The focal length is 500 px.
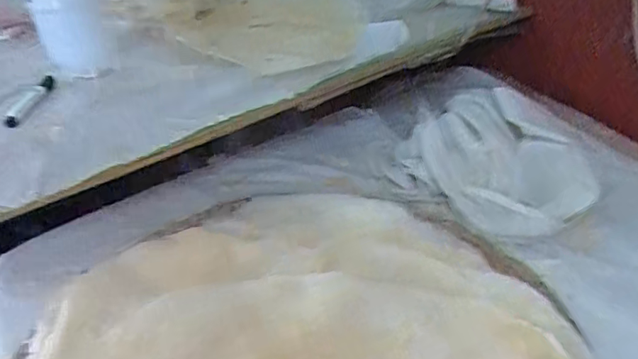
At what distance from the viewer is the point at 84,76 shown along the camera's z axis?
0.789m

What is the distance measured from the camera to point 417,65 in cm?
91.0

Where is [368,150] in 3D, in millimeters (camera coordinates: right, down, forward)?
(88, -52, 898)

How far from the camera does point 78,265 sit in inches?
28.19

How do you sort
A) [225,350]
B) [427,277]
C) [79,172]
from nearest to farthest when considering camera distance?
[225,350], [427,277], [79,172]

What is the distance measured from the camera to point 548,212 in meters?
0.715

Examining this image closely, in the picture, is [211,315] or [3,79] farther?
[3,79]

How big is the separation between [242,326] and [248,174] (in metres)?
0.342

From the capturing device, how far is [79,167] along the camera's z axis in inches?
28.03

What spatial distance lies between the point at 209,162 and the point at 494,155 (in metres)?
0.476

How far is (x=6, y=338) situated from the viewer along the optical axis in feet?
2.392

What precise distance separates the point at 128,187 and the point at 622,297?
2.490ft

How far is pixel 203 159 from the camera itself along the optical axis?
35.00 inches

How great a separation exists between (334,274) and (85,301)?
324 millimetres

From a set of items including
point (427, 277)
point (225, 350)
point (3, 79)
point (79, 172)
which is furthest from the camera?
point (3, 79)

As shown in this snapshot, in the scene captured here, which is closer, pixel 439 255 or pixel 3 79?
pixel 439 255

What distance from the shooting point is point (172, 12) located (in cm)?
87.8

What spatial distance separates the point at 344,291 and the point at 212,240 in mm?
209

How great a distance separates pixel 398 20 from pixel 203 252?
52.5cm

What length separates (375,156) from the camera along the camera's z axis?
0.887 metres

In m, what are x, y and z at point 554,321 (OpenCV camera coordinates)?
(0.285, 0.171, 0.610)

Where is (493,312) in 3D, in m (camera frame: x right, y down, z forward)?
(0.209, 0.160, 0.606)

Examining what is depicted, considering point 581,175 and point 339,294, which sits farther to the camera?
point 581,175
